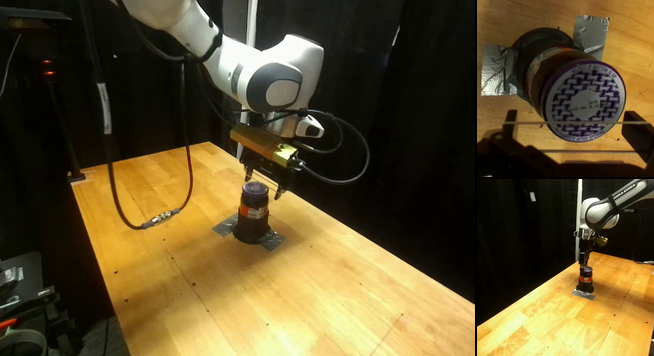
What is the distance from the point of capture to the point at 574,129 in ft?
0.491

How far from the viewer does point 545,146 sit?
30.6 centimetres

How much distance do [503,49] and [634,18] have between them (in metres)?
0.182

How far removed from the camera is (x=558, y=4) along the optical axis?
0.819 feet

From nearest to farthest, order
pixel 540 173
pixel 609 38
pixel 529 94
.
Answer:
pixel 540 173 → pixel 529 94 → pixel 609 38

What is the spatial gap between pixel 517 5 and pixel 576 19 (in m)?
0.078

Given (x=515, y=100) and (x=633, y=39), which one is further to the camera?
(x=633, y=39)

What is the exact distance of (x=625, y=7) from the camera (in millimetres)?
281

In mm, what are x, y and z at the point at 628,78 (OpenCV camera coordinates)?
(92, -15, 316)

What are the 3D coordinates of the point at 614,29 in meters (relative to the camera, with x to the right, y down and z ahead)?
(0.066, -0.080, 0.285)

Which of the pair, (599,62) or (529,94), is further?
(529,94)

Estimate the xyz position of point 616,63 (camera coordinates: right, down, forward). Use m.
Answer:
(0.072, -0.036, 0.302)

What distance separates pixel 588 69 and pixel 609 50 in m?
0.166

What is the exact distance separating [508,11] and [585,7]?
0.099 metres

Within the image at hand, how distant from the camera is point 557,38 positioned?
0.819 ft

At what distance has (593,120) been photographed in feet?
0.500

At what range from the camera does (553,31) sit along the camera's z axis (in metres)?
0.253

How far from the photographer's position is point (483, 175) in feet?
0.354

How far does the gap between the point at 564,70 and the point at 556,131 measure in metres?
0.046

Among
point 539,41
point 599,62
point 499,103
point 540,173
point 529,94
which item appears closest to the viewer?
point 540,173

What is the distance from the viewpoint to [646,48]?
0.311m

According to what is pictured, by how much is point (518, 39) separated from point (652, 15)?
0.621 ft
